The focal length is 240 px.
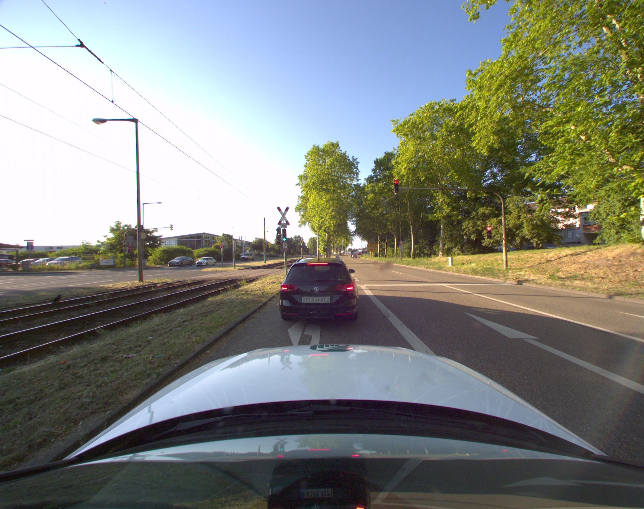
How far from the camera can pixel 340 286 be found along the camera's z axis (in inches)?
193

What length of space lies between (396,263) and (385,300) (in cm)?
2754

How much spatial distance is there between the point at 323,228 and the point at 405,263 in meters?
13.7

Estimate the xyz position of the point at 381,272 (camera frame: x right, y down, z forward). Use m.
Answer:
(4.47, 1.55, 19.56)

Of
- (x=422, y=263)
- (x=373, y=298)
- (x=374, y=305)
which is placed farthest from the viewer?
(x=422, y=263)

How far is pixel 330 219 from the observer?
113 ft

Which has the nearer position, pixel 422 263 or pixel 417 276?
pixel 417 276

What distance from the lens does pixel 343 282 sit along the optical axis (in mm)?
4898

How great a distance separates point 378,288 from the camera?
1042 cm

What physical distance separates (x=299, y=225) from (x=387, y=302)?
57277 millimetres

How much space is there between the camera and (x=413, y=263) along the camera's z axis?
28.6 metres

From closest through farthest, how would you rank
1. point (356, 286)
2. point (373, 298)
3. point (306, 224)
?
point (356, 286) → point (373, 298) → point (306, 224)

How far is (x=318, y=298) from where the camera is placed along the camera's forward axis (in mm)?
4898

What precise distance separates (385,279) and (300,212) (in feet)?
164

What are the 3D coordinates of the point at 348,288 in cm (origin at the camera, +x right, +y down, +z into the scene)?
(45, 72, 501)

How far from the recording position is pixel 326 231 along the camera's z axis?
41661 millimetres

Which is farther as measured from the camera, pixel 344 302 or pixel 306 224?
pixel 306 224

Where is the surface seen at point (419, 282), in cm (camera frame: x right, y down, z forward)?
(476, 151, 1240)

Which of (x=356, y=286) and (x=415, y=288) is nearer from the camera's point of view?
(x=356, y=286)

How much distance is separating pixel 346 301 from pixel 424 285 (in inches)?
299

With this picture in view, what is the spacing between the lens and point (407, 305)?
6.96 m

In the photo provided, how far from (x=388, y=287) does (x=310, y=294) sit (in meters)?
6.85

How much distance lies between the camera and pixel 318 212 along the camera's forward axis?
133 ft
